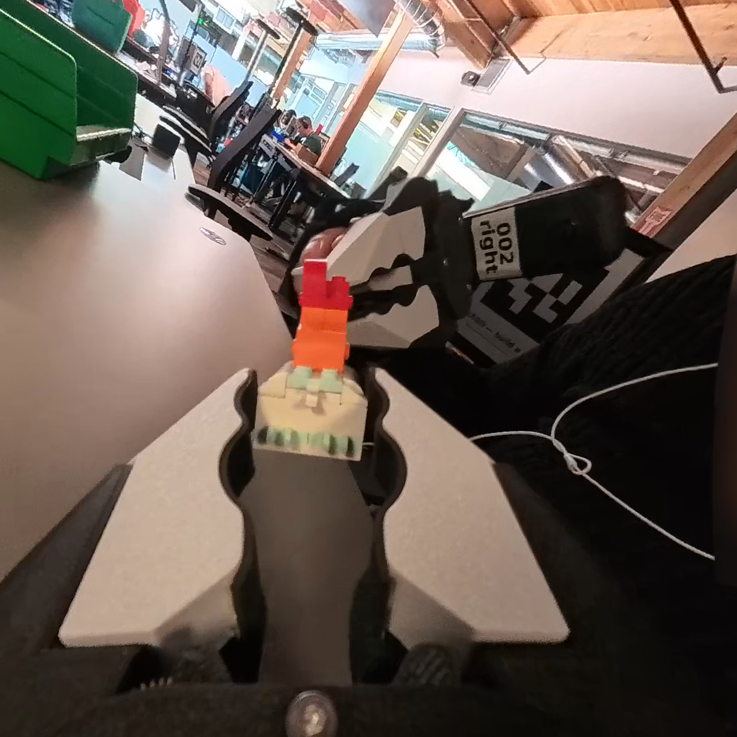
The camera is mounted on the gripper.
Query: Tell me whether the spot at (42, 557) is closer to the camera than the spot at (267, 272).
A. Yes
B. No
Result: A.
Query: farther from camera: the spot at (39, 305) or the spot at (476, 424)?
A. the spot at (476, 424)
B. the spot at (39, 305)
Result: A.
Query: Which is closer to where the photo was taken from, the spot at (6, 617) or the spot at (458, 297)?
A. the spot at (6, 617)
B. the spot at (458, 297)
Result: A.
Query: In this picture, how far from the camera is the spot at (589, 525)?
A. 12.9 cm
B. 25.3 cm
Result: B.
